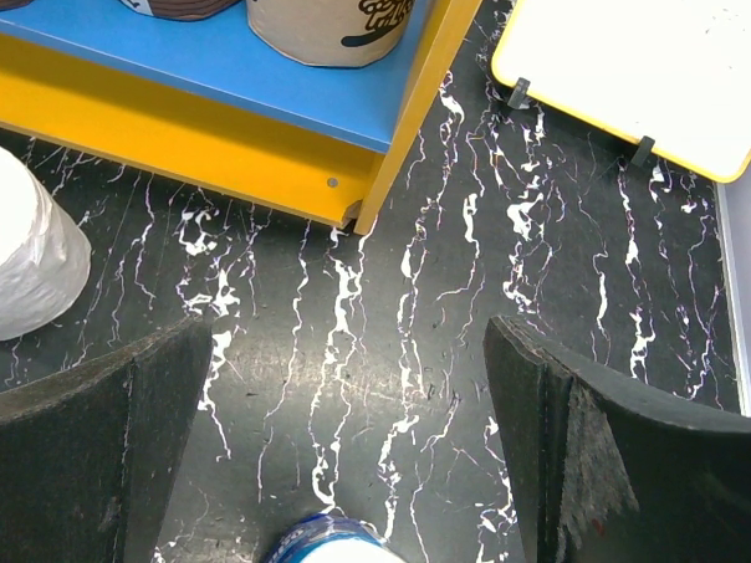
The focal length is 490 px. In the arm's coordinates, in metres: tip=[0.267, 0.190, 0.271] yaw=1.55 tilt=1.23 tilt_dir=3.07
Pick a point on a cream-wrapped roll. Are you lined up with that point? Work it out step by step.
Cream-wrapped roll: pixel (31, 249)
Spot straight below the gripper: (308, 400)
Error right in the picture ≈ -0.175 m
Error up in the picture ≈ 0.078 m
Picture right, in the arm's axes = (cos(yaw), sin(yaw)) = (cos(1.55), sin(1.55)) = (0.021, 1.000)
Picture up, in the arm's axes = (-sin(yaw), cos(yaw)) = (-1.000, 0.021)
Move = error right × picture right + error up × picture up = -0.175 × (0.021, 1.000) + 0.078 × (-1.000, 0.021) = (-0.082, -0.173) m
Target = tip + move = (0.267, 0.190) + (-0.082, -0.173) = (0.185, 0.017) m
Length of the move = √((-0.082)² + (-0.173)²) = 0.191 m
Lined up (within 0.02 m)? 0.191 ≥ 0.02, so no
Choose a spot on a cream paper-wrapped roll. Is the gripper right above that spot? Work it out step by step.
Cream paper-wrapped roll: pixel (325, 15)
Spot straight below the gripper: (308, 400)
Error right in the picture ≈ -0.007 m (measured in the arm's xy plane; from this camera angle, the point appears right of the landing spot)
Error up in the picture ≈ 0.190 m
Picture right, in the arm's axes = (cos(yaw), sin(yaw)) = (cos(1.55), sin(1.55)) = (0.021, 1.000)
Picture up, in the arm's axes = (-sin(yaw), cos(yaw)) = (-1.000, 0.021)
Move = error right × picture right + error up × picture up = -0.007 × (0.021, 1.000) + 0.190 × (-1.000, 0.021) = (-0.190, -0.003) m
Target = tip + move = (0.267, 0.190) + (-0.190, -0.003) = (0.077, 0.187) m
Length of the move = √((-0.190)² + (-0.003)²) = 0.190 m
Lined up (within 0.02 m)? 0.190 ≥ 0.02, so no
